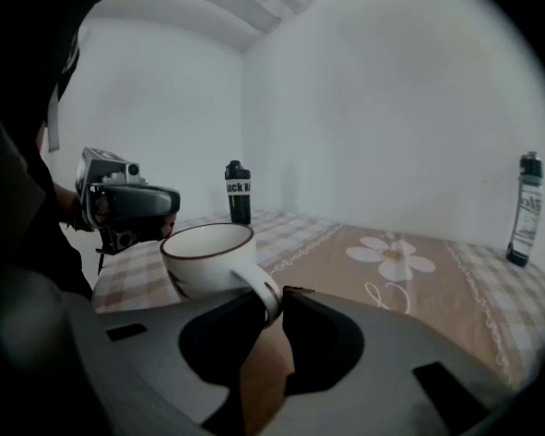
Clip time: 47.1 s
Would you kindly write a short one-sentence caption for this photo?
A gripper reaches for a cup on a table with a checked and floral covering.
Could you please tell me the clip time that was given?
The clip time given is 47.1 s.
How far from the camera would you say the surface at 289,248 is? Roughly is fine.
Looking through the camera, the surface at 289,248 is about 291 mm away.
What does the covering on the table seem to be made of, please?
Fabric, it seems
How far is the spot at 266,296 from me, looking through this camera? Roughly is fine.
From where the picture was taken, the spot at 266,296 is about 92 mm away.
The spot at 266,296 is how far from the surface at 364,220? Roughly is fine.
Measured point to point, the surface at 364,220 and the spot at 266,296 are 430 mm apart.
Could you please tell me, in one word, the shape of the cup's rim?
Round
